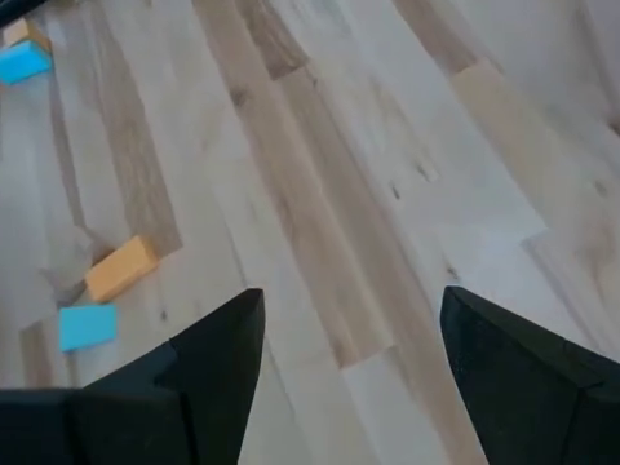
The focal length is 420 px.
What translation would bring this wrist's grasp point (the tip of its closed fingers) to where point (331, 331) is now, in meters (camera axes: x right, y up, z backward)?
(0.004, -0.054, -0.200)

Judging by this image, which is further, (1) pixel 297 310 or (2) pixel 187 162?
(2) pixel 187 162

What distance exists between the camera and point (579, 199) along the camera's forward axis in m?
0.29

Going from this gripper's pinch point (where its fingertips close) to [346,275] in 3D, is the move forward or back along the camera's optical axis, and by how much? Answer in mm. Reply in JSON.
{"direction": "forward", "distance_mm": 210}

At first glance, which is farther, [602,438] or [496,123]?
[496,123]

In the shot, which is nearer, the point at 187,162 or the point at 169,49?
the point at 187,162

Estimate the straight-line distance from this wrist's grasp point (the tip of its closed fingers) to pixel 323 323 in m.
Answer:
0.21

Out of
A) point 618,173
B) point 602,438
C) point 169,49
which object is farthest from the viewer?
point 169,49

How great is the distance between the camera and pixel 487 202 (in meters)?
0.31

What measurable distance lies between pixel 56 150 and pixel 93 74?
96 millimetres

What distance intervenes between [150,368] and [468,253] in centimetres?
27.4

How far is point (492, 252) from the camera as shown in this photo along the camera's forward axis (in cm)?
29.6

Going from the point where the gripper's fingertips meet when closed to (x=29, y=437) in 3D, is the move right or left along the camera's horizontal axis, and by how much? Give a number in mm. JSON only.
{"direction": "left", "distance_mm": 36}

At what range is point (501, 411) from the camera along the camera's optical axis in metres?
0.08

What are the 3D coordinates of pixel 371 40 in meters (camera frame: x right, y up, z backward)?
(0.056, 0.175, -0.380)

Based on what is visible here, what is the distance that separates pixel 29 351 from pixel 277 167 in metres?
0.28

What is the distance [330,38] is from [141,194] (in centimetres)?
23.1

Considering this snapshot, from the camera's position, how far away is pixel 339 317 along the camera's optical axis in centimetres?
31.1

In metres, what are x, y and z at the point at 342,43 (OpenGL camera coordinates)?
(0.031, 0.176, -0.388)

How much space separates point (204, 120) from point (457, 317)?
361 millimetres

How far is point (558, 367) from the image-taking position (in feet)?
0.21

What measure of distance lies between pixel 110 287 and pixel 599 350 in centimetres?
36.8

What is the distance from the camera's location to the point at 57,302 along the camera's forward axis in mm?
380

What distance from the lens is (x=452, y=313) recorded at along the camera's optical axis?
0.10 m

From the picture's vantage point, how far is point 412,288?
0.30 metres

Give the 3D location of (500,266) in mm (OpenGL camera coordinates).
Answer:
(134, -24, -292)

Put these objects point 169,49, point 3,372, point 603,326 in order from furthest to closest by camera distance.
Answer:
point 169,49 > point 3,372 > point 603,326
